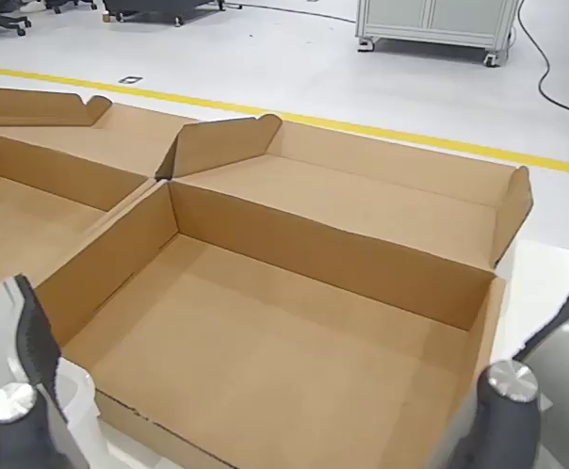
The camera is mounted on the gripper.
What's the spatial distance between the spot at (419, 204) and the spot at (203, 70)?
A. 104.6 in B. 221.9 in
A. 104.6 in
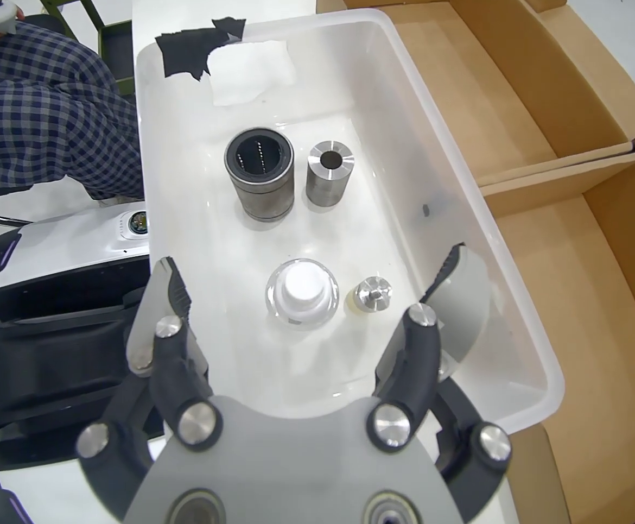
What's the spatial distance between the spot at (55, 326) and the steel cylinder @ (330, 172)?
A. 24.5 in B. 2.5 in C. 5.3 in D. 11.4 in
A. 24.5 in
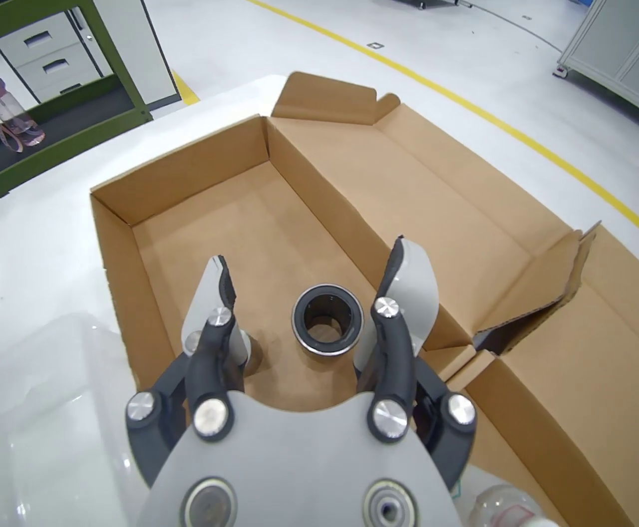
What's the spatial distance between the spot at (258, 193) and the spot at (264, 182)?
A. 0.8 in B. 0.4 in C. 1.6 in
A. 0.8 in
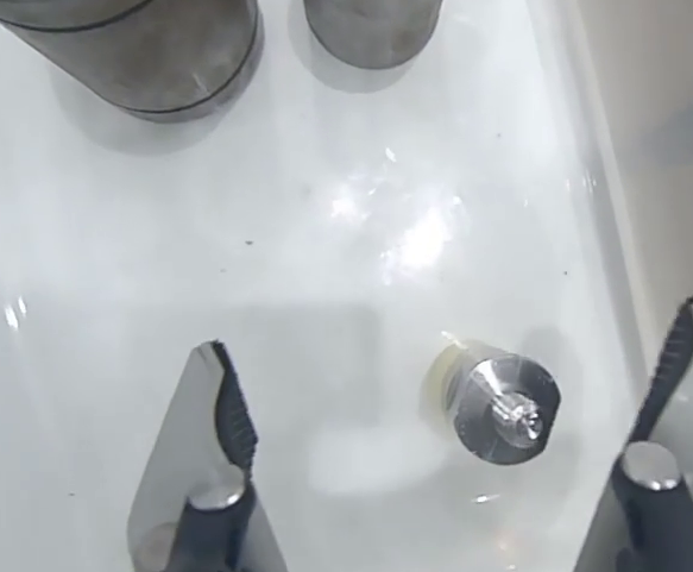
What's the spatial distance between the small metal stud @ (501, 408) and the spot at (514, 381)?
0.3 in.
